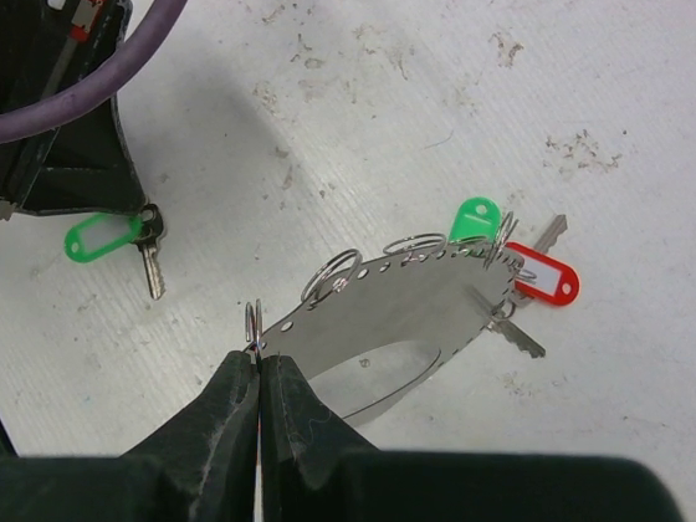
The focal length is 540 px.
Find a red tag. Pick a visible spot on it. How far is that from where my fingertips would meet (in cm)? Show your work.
Where the fingertips would meet: pixel (258, 362), depth: about 14.9 cm
Red tag: pixel (546, 281), depth: about 27.8 cm
Forward = object depth - fingertip depth = 27.8 - 14.9 = 12.9 cm
Right of the fingertips: about 14.6 cm
Down from the fingertips: about -2.6 cm
Distance = sqrt(forward^2 + right^2 + down^2) = sqrt(12.9^2 + 14.6^2 + (-2.6)^2) = 19.7 cm
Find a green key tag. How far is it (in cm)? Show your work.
Position in the image: (107, 231)
Edge pixels: (65, 252), (136, 216)
Apparent span = sqrt((136 - 65)^2 + (252 - 216)^2) = 80 px
Physical span: about 4.7 cm
Depth = focal length * physical span / apparent span = 540 * 4.7 / 80 = 31.7 cm
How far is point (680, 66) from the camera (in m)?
0.282
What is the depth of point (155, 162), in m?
0.311
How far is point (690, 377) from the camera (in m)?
0.266
